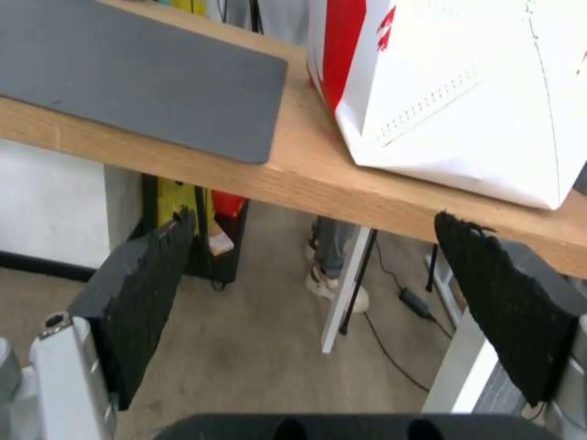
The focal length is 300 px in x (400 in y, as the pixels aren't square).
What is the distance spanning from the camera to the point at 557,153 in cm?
23.3

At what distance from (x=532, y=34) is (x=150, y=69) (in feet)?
1.065

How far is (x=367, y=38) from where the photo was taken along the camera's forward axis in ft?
0.727

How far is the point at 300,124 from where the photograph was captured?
285 millimetres

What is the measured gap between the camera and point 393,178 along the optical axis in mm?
241

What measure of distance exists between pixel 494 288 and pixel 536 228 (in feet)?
0.638

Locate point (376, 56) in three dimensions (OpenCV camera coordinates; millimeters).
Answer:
(61, -90, 217)

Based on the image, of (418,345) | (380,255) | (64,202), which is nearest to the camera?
(64,202)

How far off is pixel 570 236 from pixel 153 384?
3.148 feet

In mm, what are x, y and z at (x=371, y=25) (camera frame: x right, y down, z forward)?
(57, -108, 218)

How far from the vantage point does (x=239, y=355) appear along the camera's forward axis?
3.273ft

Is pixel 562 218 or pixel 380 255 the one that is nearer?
pixel 562 218

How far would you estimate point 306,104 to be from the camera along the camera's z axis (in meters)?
0.348

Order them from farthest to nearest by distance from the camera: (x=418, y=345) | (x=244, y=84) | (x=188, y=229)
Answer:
1. (x=418, y=345)
2. (x=244, y=84)
3. (x=188, y=229)

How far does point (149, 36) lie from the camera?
396mm

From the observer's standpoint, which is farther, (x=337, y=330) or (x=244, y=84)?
(x=337, y=330)

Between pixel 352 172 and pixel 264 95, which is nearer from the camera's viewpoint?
pixel 352 172

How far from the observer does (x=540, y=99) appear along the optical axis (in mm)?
218

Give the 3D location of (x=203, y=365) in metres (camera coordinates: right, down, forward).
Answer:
(-0.288, 0.350, 0.942)

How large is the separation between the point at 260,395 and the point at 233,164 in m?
0.847

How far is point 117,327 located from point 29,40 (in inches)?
12.29

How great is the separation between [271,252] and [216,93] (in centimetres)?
112.9

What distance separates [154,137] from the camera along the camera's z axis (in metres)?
0.195
